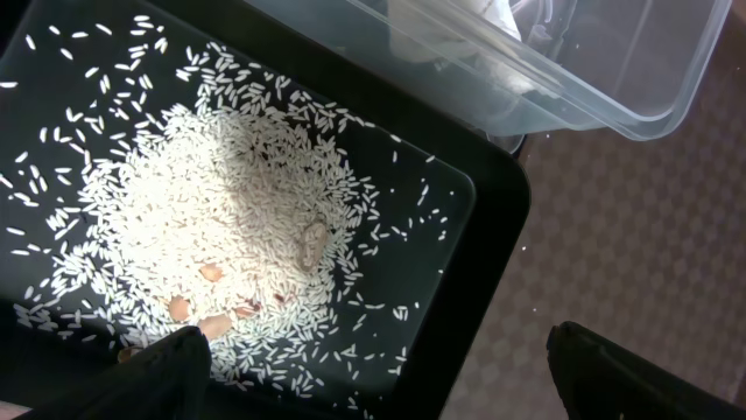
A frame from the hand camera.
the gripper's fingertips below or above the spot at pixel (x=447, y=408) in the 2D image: Above.
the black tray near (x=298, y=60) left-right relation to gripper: Left.
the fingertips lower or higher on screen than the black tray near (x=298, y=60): Lower.
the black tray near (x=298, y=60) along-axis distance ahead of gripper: 13.3 centimetres.
